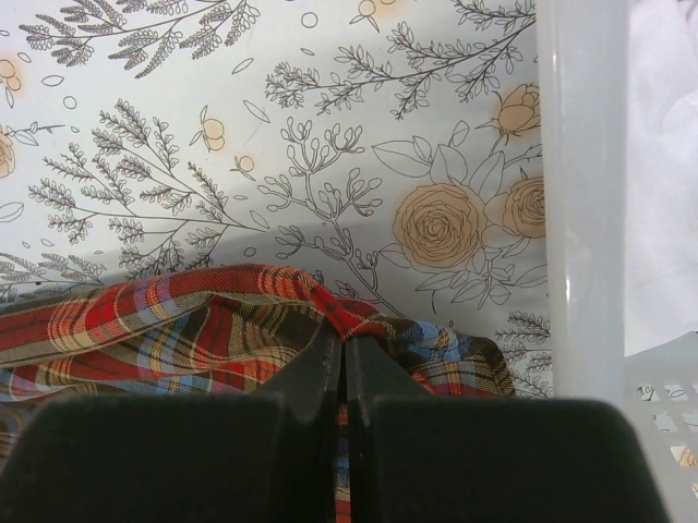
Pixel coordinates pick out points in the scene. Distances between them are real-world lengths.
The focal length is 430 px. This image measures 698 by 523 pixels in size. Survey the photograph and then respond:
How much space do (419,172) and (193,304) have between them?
0.108 m

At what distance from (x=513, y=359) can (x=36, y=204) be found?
0.816ft

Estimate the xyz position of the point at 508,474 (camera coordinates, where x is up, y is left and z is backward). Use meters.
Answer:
(-0.015, -0.011, -0.030)

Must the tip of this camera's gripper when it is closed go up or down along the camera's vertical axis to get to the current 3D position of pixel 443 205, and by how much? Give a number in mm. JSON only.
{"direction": "up", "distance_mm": 45}

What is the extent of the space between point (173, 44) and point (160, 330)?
0.402ft

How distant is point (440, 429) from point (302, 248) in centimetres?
17.2

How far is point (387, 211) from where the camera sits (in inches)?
7.42

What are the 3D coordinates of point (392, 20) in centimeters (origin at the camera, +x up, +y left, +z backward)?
(9.4, -1.6, -16.2)

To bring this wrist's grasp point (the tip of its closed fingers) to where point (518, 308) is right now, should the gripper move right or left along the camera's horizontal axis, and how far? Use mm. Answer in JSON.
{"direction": "right", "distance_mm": 79}

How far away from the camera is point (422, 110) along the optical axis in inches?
6.77

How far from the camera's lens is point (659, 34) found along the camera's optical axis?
0.106m

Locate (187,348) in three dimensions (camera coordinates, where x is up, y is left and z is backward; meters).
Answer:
(-0.037, 0.074, -0.194)

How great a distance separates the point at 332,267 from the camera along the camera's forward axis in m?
0.202

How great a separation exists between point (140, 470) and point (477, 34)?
0.579 ft

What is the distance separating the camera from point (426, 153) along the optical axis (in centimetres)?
17.7

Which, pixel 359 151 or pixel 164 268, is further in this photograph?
pixel 164 268

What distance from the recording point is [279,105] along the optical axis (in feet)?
0.590

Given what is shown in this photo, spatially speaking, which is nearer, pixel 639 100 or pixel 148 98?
pixel 639 100

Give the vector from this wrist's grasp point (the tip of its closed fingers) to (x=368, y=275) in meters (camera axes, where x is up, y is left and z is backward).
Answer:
(0.015, -0.010, -0.051)

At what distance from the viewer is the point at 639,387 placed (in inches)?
7.84

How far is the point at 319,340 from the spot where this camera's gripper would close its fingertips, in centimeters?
3.6

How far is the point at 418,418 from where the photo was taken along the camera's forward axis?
0.033m

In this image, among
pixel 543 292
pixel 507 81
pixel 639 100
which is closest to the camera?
pixel 639 100

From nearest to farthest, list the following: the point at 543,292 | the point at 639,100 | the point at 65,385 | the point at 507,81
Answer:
the point at 639,100, the point at 507,81, the point at 543,292, the point at 65,385

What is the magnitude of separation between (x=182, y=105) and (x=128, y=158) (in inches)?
1.51

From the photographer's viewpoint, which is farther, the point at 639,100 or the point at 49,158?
the point at 49,158

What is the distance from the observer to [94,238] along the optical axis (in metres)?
0.216
